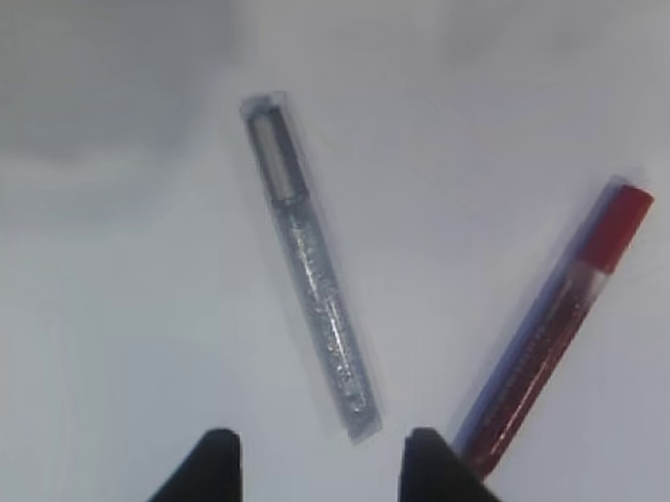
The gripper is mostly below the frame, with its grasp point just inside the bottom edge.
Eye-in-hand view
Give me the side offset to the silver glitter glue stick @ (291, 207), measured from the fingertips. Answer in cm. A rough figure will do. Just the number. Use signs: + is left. 1
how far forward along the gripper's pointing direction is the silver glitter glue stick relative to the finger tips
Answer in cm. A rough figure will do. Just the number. 14
